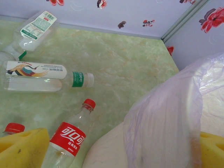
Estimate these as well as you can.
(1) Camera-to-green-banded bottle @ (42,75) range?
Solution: about 30.1 centimeters
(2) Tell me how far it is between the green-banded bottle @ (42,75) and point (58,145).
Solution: about 15.1 centimeters
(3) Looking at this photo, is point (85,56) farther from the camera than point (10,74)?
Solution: yes
